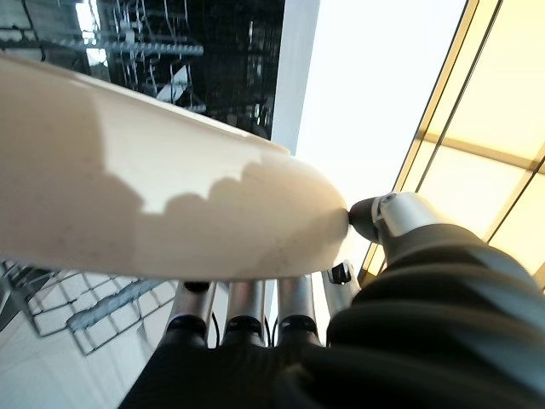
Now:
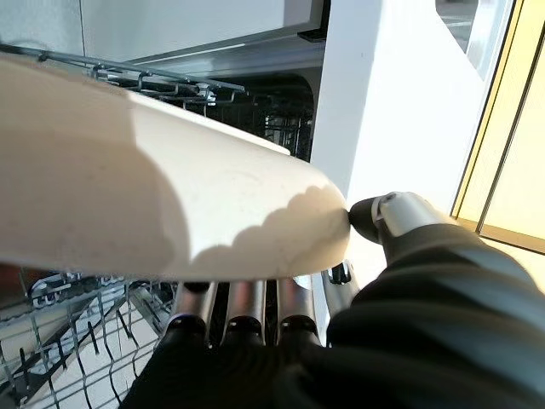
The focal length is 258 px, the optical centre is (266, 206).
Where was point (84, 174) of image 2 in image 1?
moved
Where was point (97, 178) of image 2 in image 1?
moved
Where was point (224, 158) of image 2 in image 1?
moved
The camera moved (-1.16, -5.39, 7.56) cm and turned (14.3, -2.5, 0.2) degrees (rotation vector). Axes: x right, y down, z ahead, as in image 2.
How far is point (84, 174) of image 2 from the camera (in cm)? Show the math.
In image 1: it moved, so can't triangulate
Depth: about 6.2 cm
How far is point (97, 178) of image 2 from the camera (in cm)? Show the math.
In image 1: it moved, so can't triangulate
Depth: about 6.3 cm
